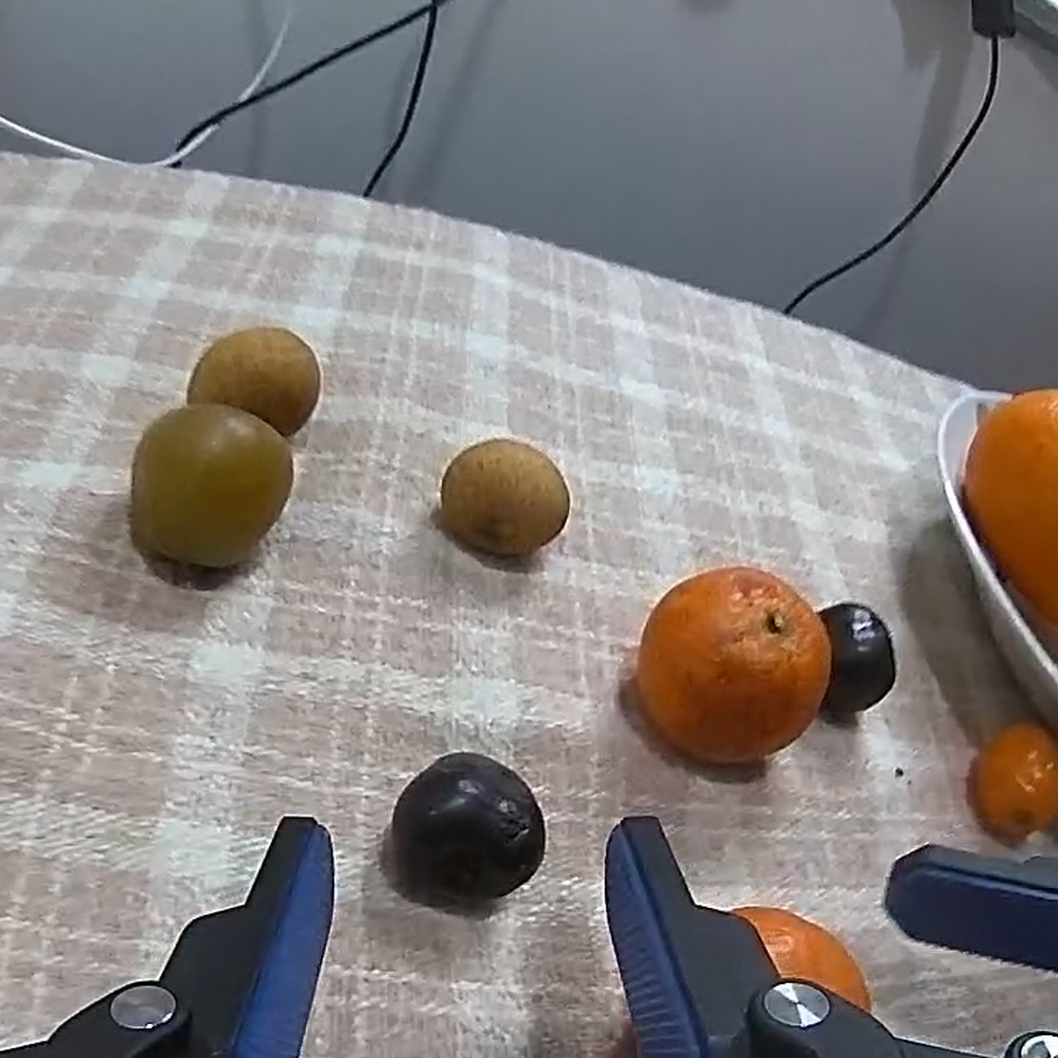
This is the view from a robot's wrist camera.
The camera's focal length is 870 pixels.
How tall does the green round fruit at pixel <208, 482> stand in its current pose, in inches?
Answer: 0.9 inches.
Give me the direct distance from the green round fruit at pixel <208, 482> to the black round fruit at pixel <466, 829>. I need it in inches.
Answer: 3.1 inches.
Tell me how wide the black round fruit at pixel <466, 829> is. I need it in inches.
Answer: 1.0 inches.
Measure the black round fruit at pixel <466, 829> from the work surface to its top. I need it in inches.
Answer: 0.6 inches.
